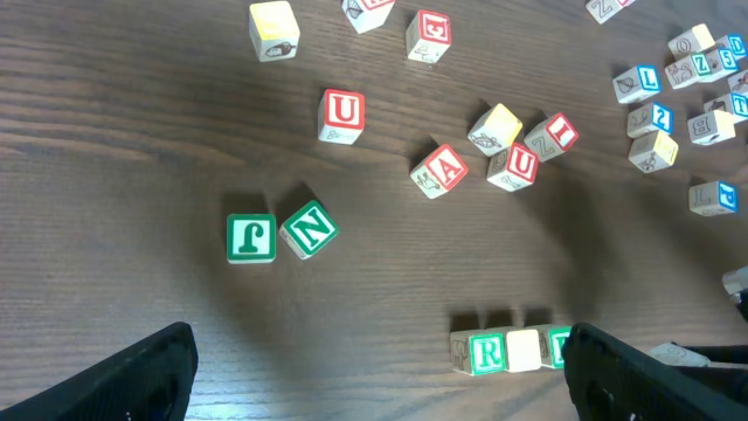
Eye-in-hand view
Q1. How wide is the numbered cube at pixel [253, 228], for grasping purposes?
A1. 3.0 cm.

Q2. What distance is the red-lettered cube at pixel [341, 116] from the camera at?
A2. 28.3 cm.

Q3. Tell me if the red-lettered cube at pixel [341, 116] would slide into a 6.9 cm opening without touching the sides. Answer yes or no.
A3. Yes.

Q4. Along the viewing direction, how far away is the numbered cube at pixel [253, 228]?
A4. 24.7 cm.

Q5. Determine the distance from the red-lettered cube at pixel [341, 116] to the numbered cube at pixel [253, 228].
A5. 10.5 cm.

